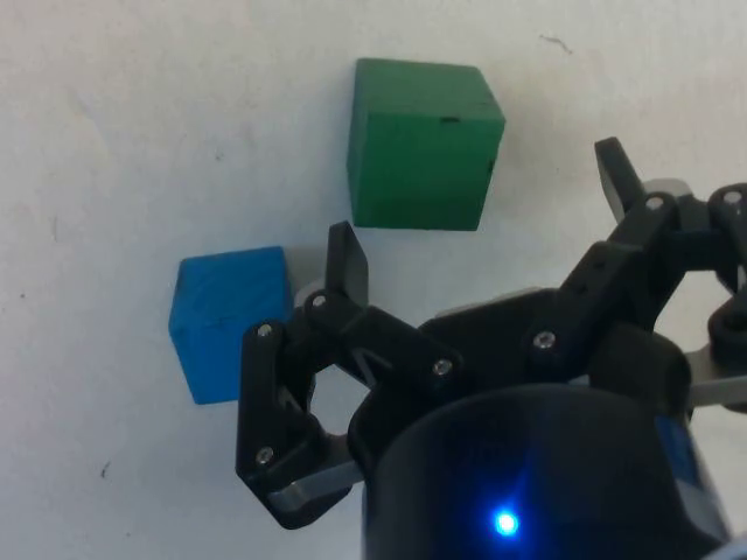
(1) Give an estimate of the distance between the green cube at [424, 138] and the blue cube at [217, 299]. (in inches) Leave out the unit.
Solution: 4.7
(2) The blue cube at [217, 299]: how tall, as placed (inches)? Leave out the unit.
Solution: 2.0
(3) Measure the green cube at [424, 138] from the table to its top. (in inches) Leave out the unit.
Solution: 2.0
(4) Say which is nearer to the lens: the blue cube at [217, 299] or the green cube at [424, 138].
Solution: green cube
